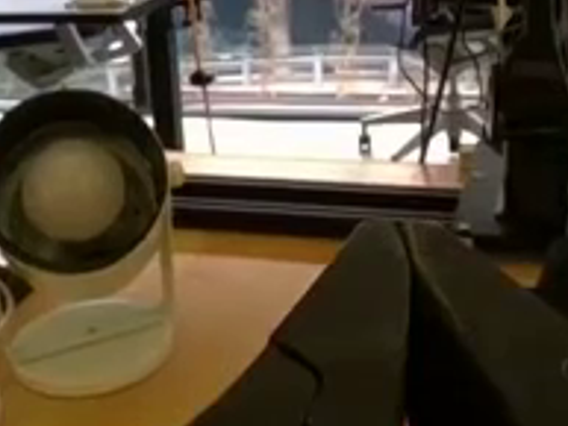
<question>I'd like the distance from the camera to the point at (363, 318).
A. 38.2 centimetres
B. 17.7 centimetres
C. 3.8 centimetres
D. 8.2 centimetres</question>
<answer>D.</answer>
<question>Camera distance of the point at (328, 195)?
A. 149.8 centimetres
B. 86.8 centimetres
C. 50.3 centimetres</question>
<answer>B.</answer>
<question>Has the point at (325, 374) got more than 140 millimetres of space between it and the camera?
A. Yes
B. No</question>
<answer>B.</answer>
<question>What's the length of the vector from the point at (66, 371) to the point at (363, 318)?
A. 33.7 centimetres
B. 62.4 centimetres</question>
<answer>B.</answer>
